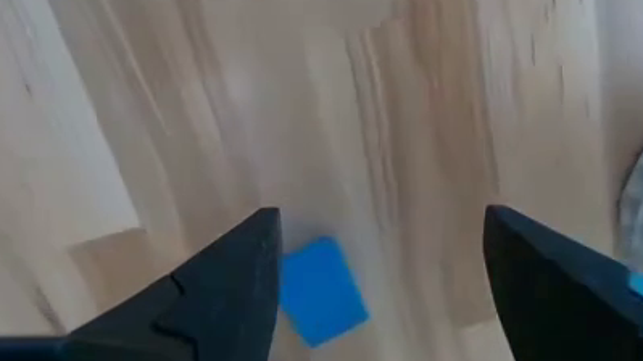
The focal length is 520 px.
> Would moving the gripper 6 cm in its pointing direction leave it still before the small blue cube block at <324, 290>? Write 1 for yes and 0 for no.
1
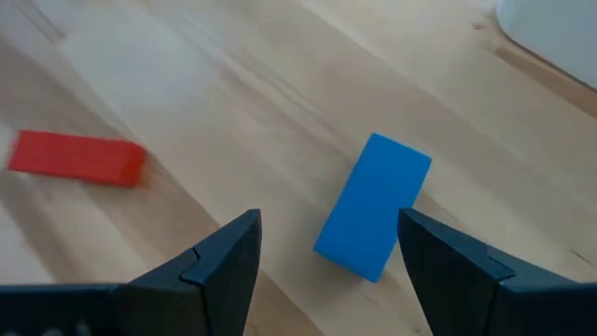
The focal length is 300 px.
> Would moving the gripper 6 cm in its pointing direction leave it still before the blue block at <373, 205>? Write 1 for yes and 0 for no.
0
